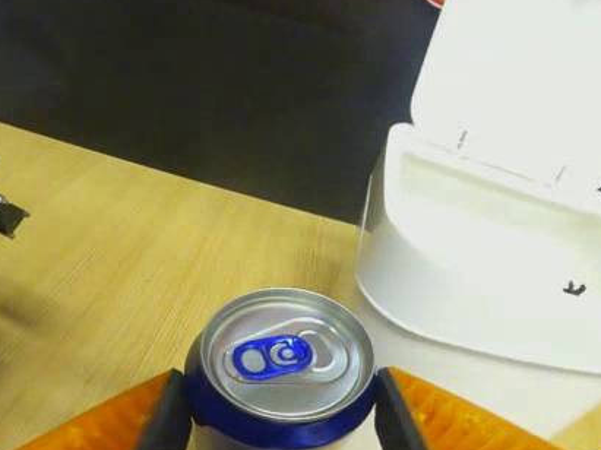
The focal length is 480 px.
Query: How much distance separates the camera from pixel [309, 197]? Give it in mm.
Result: 665 millimetres
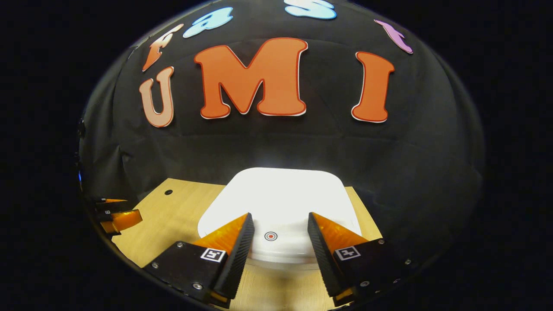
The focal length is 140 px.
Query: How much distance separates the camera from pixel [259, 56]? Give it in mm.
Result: 276 millimetres
